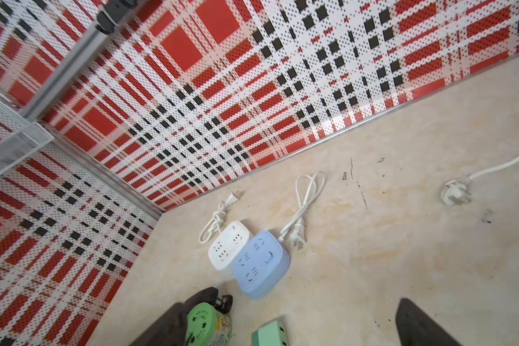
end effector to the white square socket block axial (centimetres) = 33
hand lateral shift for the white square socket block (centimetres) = left 11
